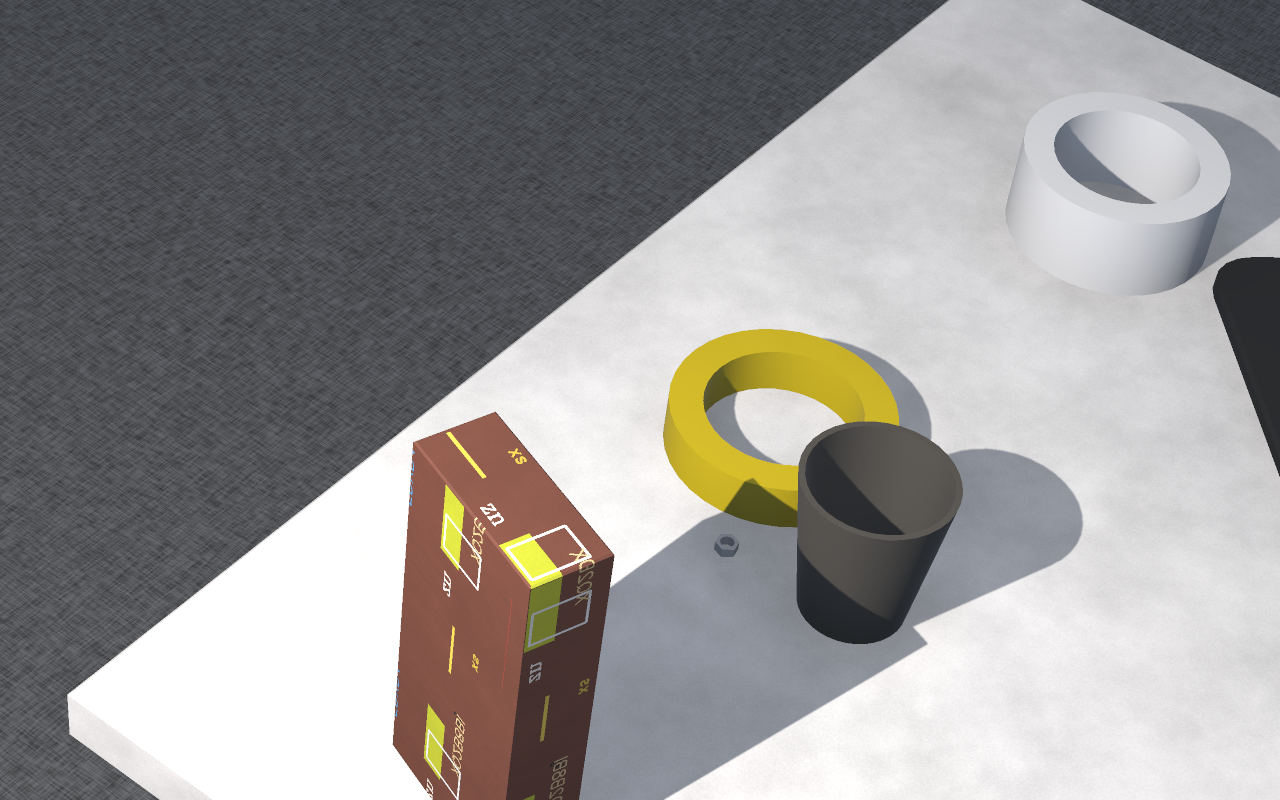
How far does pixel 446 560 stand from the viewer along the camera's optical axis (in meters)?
1.018

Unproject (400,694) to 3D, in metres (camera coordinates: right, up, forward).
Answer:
(-0.097, -0.119, 1.104)

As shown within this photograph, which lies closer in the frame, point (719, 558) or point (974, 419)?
point (719, 558)

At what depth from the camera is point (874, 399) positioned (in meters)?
1.280

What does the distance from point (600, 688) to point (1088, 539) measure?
251mm

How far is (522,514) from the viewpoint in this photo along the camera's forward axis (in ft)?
3.239

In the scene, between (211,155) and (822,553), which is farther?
(211,155)

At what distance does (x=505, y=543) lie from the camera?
976 mm

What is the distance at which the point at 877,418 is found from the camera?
127.0cm

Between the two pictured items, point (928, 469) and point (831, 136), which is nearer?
point (928, 469)

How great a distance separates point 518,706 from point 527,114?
1858 mm

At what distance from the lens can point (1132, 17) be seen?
3.061 m

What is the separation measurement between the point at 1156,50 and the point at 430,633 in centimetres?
68.6

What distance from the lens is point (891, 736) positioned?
1163 millimetres

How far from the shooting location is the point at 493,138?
2783mm

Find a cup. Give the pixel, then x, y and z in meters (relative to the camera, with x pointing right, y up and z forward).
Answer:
(876, 498), at (0.105, -0.044, 1.209)

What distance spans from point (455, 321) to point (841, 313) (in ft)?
4.102

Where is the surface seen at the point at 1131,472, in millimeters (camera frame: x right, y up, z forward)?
(234, -35, 1297)
